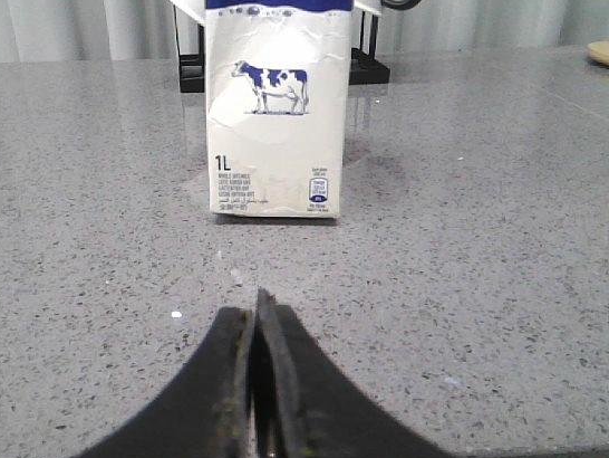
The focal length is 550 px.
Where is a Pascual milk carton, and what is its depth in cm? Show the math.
Position in the image: (278, 47)
Edge pixels: (206, 94), (346, 94)
Size in the image = 346 - 206 = 140 px
Physical size: about 7.1 cm
Depth = focal length * physical size / size in the image = 550 * 7.1 / 140 = 27.9 cm
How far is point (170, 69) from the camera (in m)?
0.674
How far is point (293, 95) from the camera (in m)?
0.277
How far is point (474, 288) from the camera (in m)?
0.251
